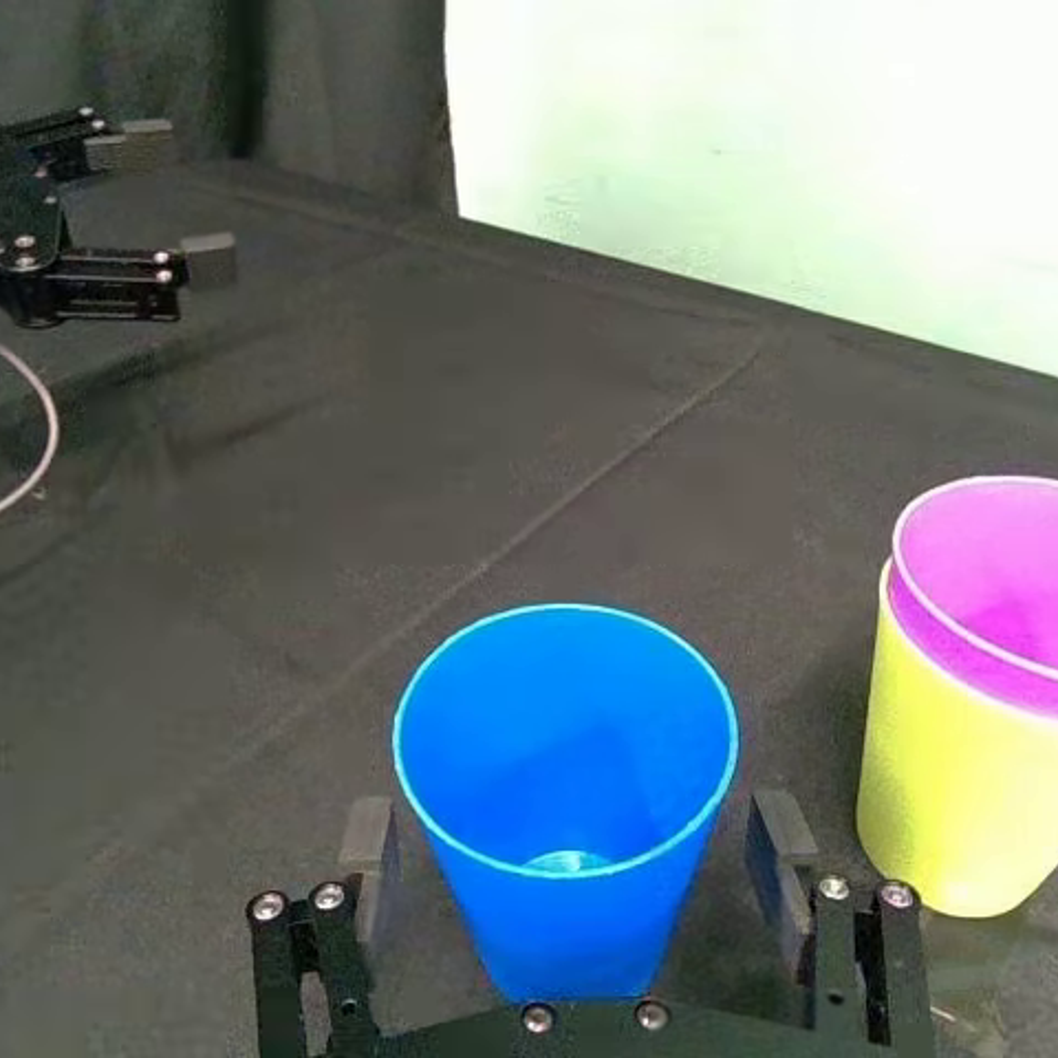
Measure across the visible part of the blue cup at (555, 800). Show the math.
Real span ~ 5.9 cm
Opposite edges: (392, 738), (699, 855)
Span in the image = sqrt((699 - 392)**2 + (855 - 738)**2) = 329 px
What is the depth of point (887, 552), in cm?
32.0
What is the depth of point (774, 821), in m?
0.16
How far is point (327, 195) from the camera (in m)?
0.68
